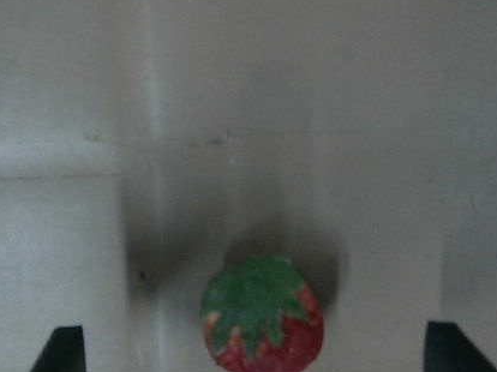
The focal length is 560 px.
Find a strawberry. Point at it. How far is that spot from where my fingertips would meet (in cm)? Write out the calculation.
Where the fingertips would meet: at (251, 339), depth ≈ 16.0 cm
Strawberry: at (262, 316), depth ≈ 13.9 cm
Forward = object depth - fingertip depth = 13.9 - 16.0 = -2.1 cm
Right of the fingertips ≈ 0.1 cm
Down from the fingertips ≈ -1.3 cm
Distance = √(forward² + right² + down²) = √((-2.1)² + 0.1² + (-1.3)²) = 2.5 cm
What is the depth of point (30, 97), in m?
0.157
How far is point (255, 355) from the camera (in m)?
0.137
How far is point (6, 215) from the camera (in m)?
0.162
